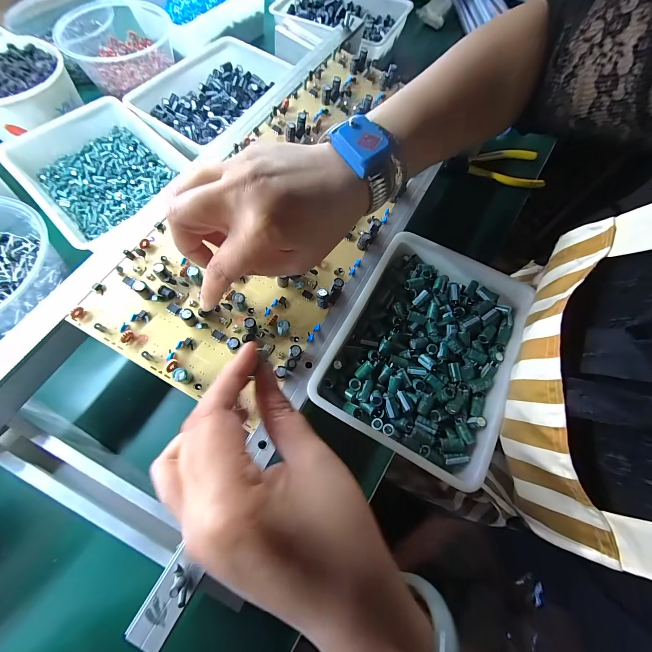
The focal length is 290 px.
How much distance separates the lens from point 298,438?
0.151 metres

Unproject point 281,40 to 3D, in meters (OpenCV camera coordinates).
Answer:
(-0.067, -0.428, 0.435)

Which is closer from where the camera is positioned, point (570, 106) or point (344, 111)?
point (570, 106)

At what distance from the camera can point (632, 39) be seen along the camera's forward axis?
18.5 centimetres

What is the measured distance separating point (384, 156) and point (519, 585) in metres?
0.838

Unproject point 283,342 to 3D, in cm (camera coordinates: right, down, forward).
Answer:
(-3.6, 1.4, 24.9)

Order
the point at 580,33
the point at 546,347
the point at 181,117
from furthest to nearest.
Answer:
the point at 181,117, the point at 580,33, the point at 546,347

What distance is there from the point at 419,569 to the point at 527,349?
62.1 centimetres

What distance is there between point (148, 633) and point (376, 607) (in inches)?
6.09

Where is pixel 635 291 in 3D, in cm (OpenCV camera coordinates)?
(18.7, -2.1, 17.6)

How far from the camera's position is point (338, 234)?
0.719 feet

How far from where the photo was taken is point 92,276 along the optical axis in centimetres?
23.9

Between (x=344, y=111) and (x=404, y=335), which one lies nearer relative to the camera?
(x=404, y=335)

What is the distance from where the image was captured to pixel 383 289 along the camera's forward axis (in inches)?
11.56

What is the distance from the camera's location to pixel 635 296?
17.5cm

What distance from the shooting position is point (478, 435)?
235mm

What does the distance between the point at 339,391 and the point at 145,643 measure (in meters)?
0.198

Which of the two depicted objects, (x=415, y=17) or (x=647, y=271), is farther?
(x=415, y=17)

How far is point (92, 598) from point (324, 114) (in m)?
0.531

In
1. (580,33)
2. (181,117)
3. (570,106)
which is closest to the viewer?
(580,33)

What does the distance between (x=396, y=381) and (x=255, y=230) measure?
171mm

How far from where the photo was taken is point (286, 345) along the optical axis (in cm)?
25.0

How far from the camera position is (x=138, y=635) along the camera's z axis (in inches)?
6.91
